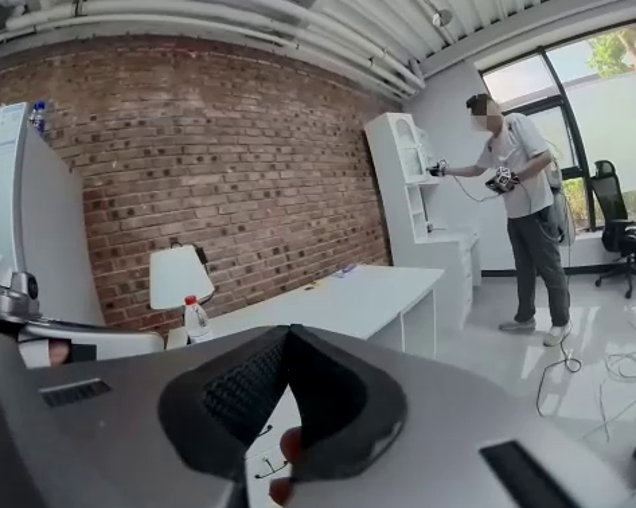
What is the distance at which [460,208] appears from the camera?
2.34 m

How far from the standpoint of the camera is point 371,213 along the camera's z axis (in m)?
1.79

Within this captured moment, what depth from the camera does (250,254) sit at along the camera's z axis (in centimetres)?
109.8

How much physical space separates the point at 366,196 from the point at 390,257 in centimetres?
63.9

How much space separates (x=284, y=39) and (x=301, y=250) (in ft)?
5.29

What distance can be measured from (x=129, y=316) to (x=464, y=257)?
2220 millimetres

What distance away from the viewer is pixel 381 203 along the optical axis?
6.193 ft

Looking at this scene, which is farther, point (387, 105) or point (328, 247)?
point (387, 105)

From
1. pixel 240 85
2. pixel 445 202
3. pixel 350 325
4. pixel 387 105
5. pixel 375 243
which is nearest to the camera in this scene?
pixel 350 325

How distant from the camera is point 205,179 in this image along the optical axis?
3.013 feet

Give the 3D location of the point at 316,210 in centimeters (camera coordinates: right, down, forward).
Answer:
(-0.6, -30.3, 139.1)

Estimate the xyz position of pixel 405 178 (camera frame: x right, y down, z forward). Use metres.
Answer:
(0.742, -0.612, 1.576)

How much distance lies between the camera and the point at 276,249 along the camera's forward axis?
1.20 m

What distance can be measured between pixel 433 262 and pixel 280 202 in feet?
4.26

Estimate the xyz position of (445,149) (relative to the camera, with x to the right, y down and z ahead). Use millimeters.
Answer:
(1701, -1285, 2252)

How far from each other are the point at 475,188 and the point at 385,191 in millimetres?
1433

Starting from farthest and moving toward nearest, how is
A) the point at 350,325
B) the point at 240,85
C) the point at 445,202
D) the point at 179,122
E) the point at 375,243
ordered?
the point at 445,202, the point at 375,243, the point at 240,85, the point at 179,122, the point at 350,325

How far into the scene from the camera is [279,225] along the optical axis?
3.962 ft

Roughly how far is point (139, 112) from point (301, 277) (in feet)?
4.50

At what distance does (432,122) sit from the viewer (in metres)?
2.25

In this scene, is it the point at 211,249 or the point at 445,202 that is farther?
the point at 445,202

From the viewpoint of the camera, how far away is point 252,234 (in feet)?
3.61

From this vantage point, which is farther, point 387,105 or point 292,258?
point 387,105
